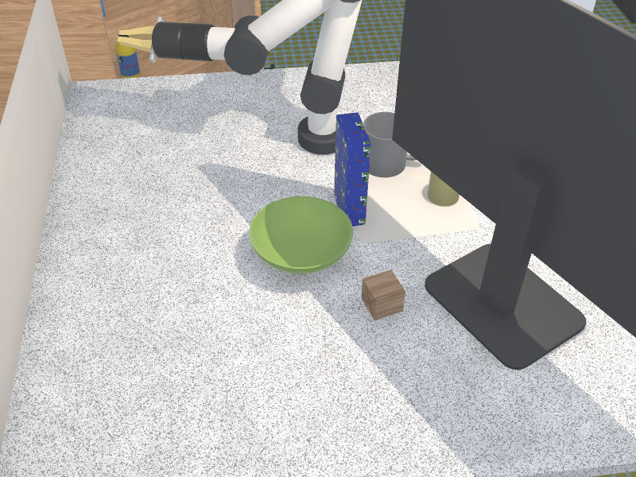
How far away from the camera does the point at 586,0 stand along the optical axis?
2.94 metres

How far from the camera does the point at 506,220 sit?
1.06m

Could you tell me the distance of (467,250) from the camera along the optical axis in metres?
1.29

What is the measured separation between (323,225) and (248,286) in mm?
181

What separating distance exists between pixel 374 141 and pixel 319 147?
0.422ft

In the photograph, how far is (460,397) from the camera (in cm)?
107.8

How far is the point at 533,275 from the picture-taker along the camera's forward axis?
1234mm

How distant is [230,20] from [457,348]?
5.132 ft

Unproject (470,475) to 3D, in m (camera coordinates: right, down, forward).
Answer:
(0.202, 0.314, 0.992)

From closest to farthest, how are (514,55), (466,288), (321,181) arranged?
(514,55)
(466,288)
(321,181)

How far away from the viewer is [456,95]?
1084 millimetres

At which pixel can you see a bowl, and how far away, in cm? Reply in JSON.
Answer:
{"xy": [300, 234], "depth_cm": 130.6}

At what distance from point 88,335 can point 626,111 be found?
2.688 feet

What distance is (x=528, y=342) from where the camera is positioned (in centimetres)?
113.7

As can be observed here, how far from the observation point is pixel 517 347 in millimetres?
1130

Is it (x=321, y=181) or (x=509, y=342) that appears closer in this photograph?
(x=509, y=342)

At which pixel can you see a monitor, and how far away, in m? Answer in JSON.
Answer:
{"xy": [526, 160], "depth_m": 1.016}

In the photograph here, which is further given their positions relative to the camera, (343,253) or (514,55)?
(343,253)

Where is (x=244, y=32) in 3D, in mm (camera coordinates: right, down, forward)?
(-129, -362, 1315)
